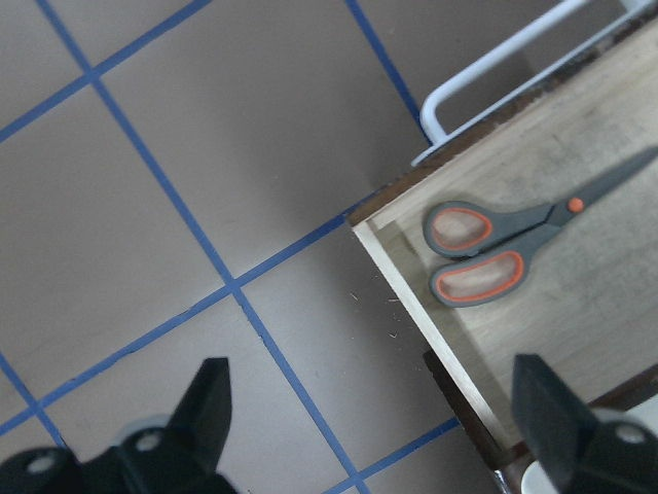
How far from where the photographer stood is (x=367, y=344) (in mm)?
471

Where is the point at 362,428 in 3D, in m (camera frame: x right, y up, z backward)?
(0.029, -0.182, -0.475)

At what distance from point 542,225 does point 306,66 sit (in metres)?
0.27

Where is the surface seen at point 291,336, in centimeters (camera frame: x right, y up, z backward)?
(-4.2, -8.9, -47.1)

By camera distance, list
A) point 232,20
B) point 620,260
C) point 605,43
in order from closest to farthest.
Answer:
point 605,43 → point 620,260 → point 232,20

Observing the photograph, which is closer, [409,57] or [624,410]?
[624,410]

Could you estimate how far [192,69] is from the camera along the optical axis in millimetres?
462

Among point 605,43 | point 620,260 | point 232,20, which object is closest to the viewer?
point 605,43

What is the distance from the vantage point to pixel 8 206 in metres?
0.47

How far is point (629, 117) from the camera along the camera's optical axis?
0.35m

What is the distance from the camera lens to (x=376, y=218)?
1.084 feet

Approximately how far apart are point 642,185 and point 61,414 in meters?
0.56

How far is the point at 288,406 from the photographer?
47.3 centimetres

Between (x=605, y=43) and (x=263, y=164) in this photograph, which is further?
(x=263, y=164)

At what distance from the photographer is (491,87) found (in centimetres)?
46.2

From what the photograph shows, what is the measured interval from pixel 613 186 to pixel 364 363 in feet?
0.88

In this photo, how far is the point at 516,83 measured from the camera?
0.46m

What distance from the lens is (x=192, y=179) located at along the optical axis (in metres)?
0.47

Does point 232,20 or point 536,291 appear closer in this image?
point 536,291

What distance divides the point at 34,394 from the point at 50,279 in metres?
0.12

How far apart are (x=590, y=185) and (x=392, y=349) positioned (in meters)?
0.23

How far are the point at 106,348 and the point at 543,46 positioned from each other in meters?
0.52

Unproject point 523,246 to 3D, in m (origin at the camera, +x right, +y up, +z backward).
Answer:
(0.140, 0.000, -0.350)
